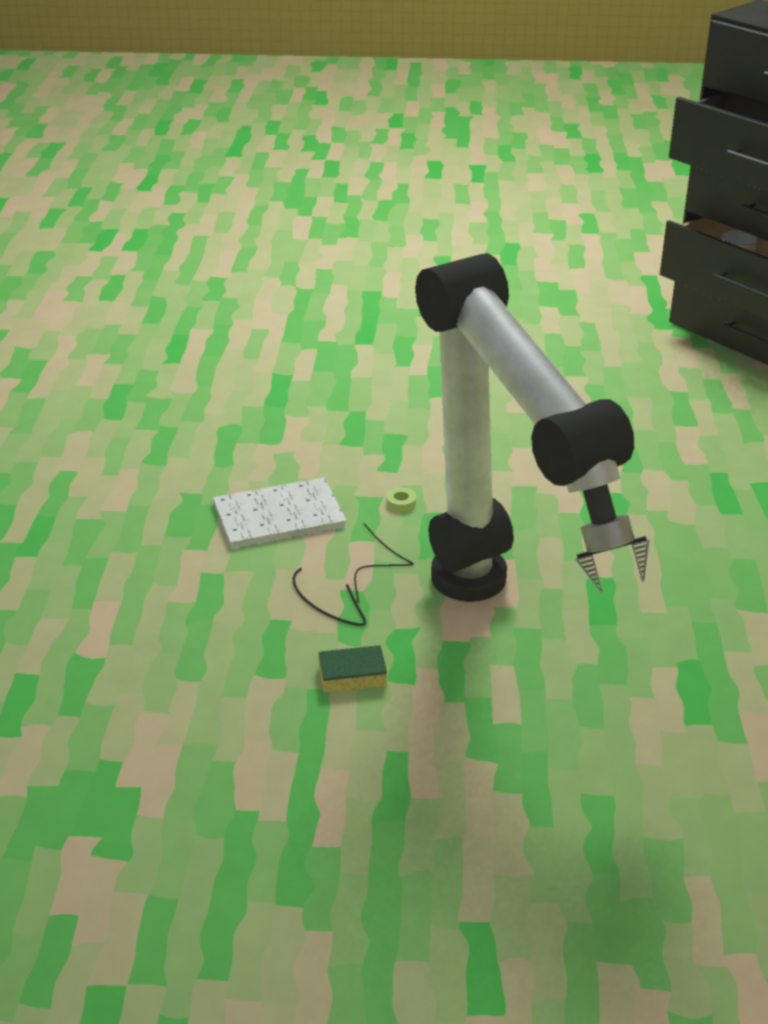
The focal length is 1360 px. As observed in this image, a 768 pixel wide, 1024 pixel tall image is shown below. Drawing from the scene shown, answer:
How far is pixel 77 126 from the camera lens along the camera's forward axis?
4598 millimetres

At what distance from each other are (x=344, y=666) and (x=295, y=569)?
0.333 metres

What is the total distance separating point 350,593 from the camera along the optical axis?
253.9cm

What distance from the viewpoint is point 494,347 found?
2.191 m

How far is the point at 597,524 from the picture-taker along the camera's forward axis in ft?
6.954

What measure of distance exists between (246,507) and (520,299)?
3.806 ft

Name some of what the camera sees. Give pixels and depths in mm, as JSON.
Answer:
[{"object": "sponge", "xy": [352, 668], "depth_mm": 2328}]

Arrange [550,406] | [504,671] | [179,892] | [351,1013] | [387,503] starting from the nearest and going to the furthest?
[351,1013] → [179,892] → [550,406] → [504,671] → [387,503]

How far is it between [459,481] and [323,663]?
0.406 m

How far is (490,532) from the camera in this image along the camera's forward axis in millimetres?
2478

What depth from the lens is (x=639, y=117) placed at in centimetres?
468.2

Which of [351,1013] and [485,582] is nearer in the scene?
[351,1013]

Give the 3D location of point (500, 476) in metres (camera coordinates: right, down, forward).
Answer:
(0.247, -0.075, 2.870)

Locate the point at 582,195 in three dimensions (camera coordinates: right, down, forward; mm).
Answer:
(603, -961, 4117)

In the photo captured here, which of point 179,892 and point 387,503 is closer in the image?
point 179,892

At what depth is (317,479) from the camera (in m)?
2.828

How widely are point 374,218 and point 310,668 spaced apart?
77.16 inches

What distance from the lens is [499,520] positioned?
8.167 ft
